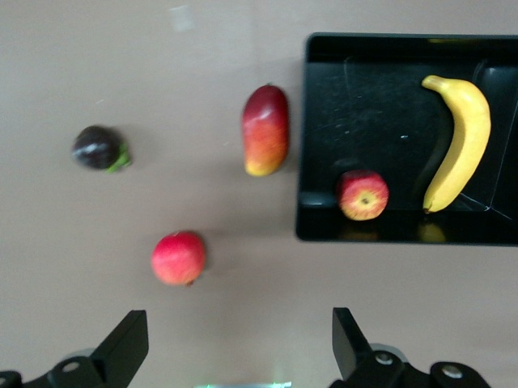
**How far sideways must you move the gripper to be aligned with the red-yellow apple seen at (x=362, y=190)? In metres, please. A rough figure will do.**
0.14 to the right

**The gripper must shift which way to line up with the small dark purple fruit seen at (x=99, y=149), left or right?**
left

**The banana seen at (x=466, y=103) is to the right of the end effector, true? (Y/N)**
Y

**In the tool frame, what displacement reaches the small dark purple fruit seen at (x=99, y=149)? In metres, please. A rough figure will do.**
0.21 to the left, 0.10 up and 0.26 forward

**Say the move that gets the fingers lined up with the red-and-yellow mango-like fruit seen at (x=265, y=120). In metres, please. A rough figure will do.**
0.01 to the right and 0.14 up

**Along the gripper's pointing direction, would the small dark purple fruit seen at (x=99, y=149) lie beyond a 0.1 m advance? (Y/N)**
Y

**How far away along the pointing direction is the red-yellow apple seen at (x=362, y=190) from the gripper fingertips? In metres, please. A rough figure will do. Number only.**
0.25

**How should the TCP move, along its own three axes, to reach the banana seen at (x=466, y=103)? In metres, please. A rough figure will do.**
0.27 to the right, 0.16 up and 0.25 forward

